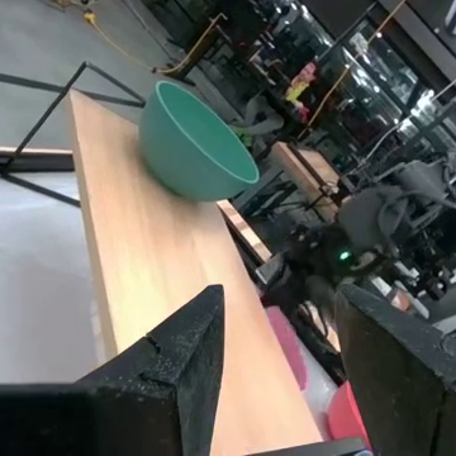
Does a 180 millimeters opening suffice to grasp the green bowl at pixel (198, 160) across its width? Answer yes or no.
Yes
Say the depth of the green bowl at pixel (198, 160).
It's roughly 16.1 inches from the lens.
